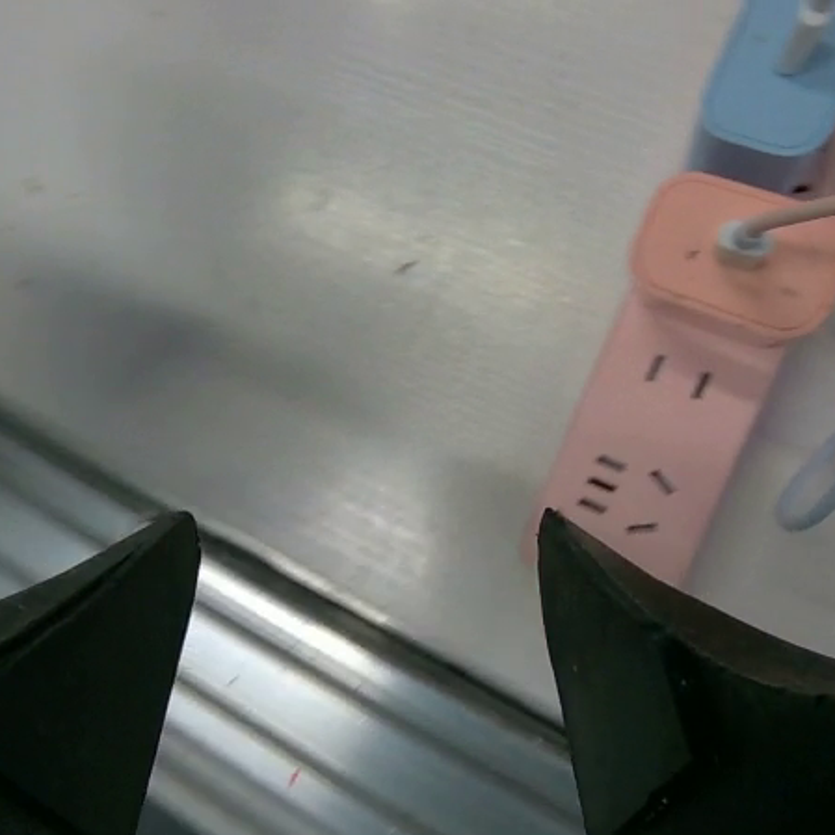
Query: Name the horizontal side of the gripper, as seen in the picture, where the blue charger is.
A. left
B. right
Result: B. right
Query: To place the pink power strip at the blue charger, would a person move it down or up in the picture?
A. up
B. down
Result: A. up
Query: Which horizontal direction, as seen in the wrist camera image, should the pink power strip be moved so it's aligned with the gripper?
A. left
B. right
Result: A. left
